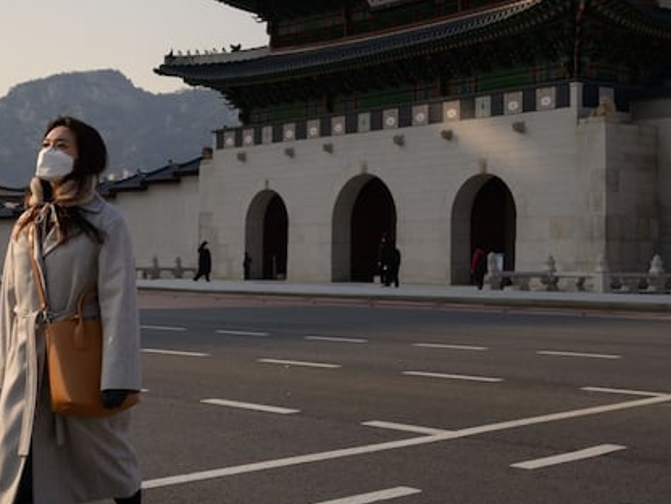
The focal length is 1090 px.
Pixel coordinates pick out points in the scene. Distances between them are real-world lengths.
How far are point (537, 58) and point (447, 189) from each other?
5184 mm

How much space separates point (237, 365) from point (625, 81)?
24.7 m

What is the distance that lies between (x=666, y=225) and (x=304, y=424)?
26214 millimetres

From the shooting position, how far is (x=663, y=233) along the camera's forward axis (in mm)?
32688

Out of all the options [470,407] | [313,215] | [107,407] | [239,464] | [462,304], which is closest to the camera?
[107,407]

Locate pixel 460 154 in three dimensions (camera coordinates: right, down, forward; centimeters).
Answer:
(413, -322, 3597)

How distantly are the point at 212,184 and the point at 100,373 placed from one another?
42794 millimetres

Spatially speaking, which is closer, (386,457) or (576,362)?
(386,457)

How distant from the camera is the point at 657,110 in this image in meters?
32.5

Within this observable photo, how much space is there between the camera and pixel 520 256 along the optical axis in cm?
3406

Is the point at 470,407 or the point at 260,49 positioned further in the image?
the point at 260,49

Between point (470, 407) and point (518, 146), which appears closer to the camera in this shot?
point (470, 407)

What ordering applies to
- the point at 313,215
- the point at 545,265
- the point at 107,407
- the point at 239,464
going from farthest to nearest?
the point at 313,215 > the point at 545,265 > the point at 239,464 > the point at 107,407

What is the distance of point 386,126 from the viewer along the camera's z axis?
38688 mm

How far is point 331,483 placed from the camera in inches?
250

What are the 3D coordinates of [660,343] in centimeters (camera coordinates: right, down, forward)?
(468, 131, 1563)

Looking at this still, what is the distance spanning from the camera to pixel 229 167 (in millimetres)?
45880

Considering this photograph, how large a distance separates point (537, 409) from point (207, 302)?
20079mm

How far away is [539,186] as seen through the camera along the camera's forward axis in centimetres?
3351

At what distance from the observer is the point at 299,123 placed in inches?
1681

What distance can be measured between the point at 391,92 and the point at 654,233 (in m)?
12.0

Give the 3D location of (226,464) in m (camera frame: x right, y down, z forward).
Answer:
(-0.69, 1.35, 6.97)

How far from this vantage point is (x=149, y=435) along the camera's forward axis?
807 centimetres
